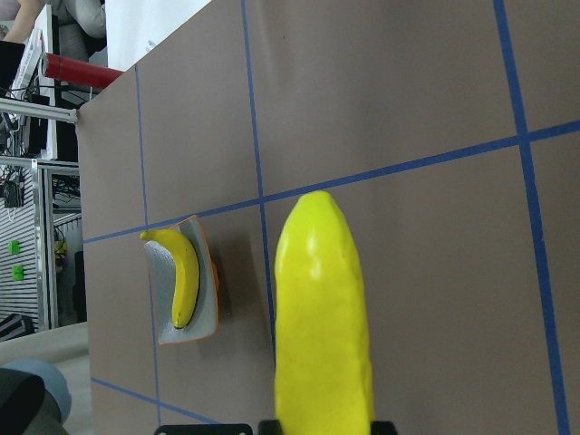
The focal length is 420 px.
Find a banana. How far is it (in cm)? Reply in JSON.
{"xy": [169, 239], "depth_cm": 74.3}
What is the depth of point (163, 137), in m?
0.925
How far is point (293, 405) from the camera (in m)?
0.144
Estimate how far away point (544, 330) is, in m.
0.413
